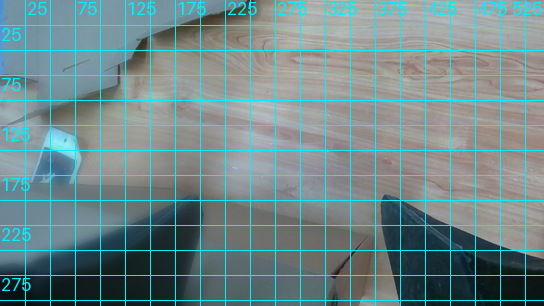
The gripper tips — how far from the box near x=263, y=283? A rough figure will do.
4 cm, roughly.
